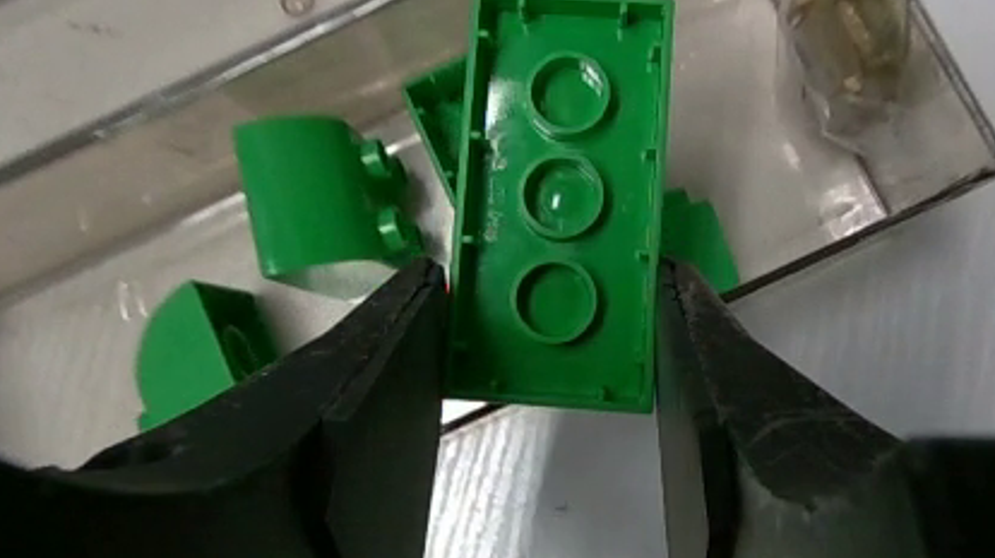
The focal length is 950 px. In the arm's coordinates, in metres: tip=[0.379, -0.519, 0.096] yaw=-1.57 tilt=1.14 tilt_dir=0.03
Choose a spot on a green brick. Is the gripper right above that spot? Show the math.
Green brick: at (563, 157)
Going straight down, the gripper lands at: (551, 283)
Offset right in the image ≈ 0.002 m
Offset up in the image ≈ 0.018 m
Image right, in the arm's axes = (cos(yaw), sin(yaw)) = (cos(-1.57), sin(-1.57)) = (0.001, -1.000)
Image up, in the arm's axes = (-sin(yaw), cos(yaw)) = (1.000, 0.001)
Move = offset right × image right + offset up × image up = 0.002 × (0.001, -1.000) + 0.018 × (1.000, 0.001) = (0.018, -0.002) m
Goal = tip + move = (0.379, -0.519) + (0.018, -0.002) = (0.397, -0.521) m
Length of the move = √(0.018² + (-0.002)²) = 0.018 m
Lined up (within 0.02 m)? 0.018 < 0.02, so yes
